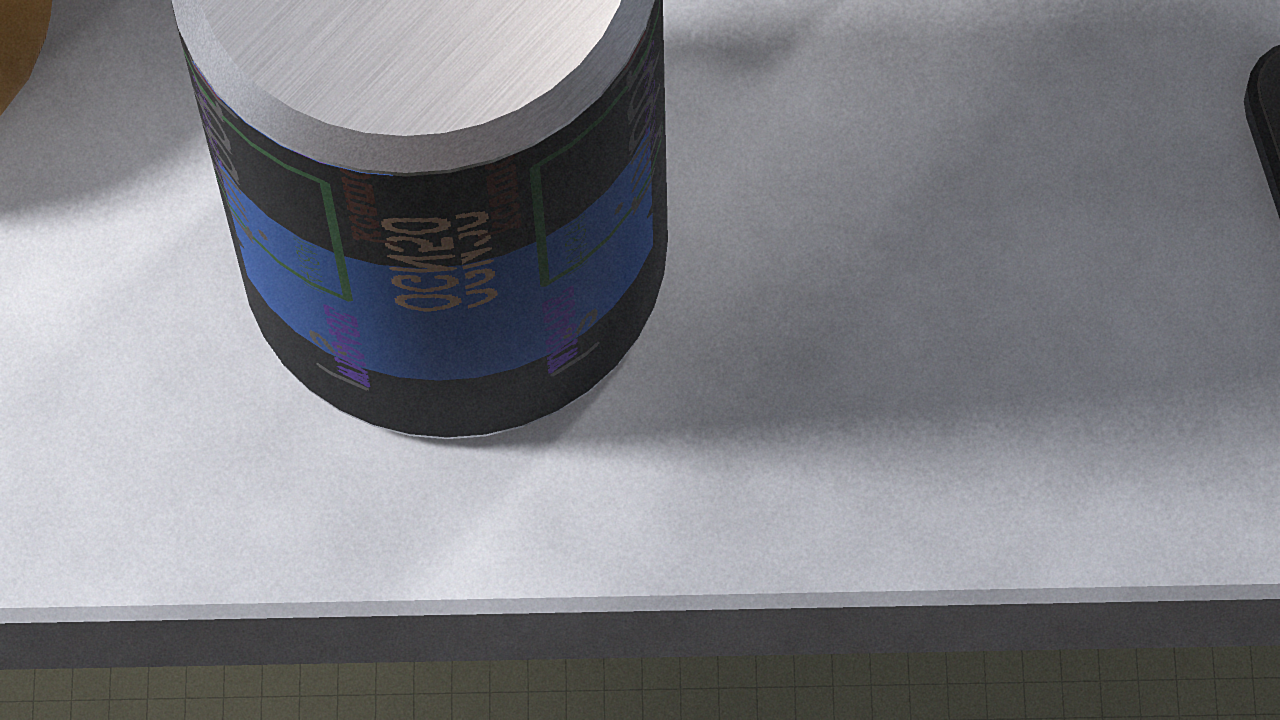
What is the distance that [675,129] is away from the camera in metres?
0.694

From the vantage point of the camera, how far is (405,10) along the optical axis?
579 millimetres

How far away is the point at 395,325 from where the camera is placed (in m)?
0.624

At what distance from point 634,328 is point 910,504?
0.055 metres

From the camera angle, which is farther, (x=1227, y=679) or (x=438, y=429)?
(x=1227, y=679)

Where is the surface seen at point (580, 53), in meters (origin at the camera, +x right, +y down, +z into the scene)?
(-0.009, -0.045, 0.576)

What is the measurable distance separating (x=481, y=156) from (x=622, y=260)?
0.225ft

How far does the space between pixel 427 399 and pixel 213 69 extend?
92mm

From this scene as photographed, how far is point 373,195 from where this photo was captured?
1.906 feet

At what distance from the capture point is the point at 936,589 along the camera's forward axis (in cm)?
65.9

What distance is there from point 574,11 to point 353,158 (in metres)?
0.039

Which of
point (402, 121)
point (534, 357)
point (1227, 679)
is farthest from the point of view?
point (1227, 679)

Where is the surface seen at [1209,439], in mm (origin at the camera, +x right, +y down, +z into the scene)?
(97, 14, 669)

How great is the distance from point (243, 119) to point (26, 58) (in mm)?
102

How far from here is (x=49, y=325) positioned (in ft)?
2.233

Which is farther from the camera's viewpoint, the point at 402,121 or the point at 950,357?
the point at 950,357

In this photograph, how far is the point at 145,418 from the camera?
673 millimetres

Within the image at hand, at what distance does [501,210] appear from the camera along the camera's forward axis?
1.935ft

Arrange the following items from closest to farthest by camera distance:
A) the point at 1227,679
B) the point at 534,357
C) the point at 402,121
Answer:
the point at 402,121 → the point at 534,357 → the point at 1227,679

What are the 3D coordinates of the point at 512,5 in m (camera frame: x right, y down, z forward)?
(-0.019, -0.052, 0.579)

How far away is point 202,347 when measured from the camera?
26.71 inches

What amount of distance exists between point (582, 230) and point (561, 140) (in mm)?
35

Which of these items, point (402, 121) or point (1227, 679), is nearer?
point (402, 121)
